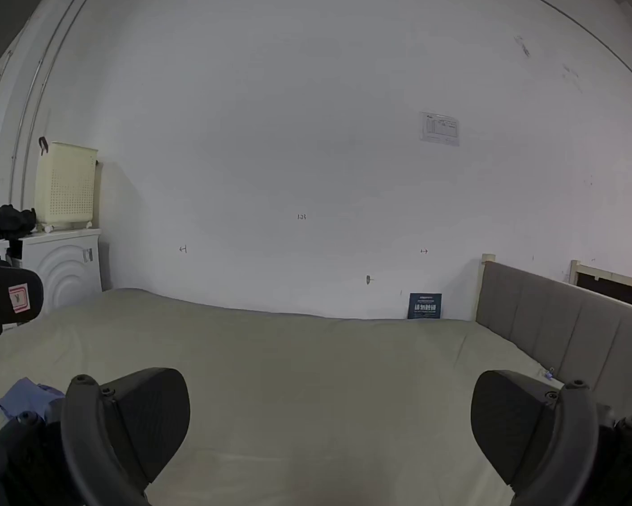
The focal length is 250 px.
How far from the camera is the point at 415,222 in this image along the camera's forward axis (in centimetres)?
116.7

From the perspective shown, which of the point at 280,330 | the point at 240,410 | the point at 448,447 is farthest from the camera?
the point at 280,330

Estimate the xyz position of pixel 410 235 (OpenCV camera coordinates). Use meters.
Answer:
(0.460, -0.084, 1.176)

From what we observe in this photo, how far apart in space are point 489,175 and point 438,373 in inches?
41.56

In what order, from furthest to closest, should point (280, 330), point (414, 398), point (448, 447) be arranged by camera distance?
1. point (280, 330)
2. point (414, 398)
3. point (448, 447)

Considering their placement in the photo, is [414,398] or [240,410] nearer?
[240,410]

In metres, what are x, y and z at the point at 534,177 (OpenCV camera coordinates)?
(1.273, -0.440, 1.078)

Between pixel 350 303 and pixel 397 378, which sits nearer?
pixel 397 378

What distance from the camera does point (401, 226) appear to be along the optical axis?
46.20 inches

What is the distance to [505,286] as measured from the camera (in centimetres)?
87.7

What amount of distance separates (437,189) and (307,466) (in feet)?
4.004

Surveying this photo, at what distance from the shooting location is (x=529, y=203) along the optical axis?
1100mm

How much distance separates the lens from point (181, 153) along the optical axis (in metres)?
1.195

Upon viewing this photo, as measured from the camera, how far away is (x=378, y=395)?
595 mm

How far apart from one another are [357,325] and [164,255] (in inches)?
42.87

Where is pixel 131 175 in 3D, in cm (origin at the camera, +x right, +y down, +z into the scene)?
(-112.2, -45.7, 123.3)

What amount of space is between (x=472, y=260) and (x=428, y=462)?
3.530 feet

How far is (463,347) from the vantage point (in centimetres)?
81.9

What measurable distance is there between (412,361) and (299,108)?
1.211 meters

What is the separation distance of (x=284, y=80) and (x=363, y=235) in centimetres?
90.0

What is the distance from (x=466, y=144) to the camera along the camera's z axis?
109.6 cm

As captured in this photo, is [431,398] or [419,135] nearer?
[431,398]

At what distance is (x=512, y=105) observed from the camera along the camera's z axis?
1034mm
